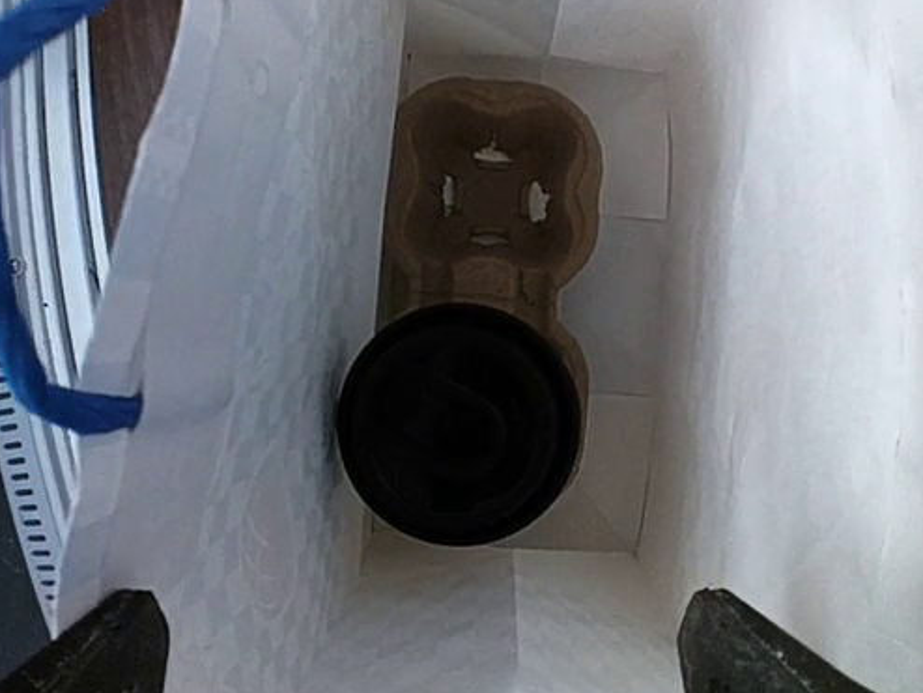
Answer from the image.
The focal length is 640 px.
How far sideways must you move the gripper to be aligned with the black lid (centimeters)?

Right by 1.4 cm

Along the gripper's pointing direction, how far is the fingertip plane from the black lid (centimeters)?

Around 12.3 cm

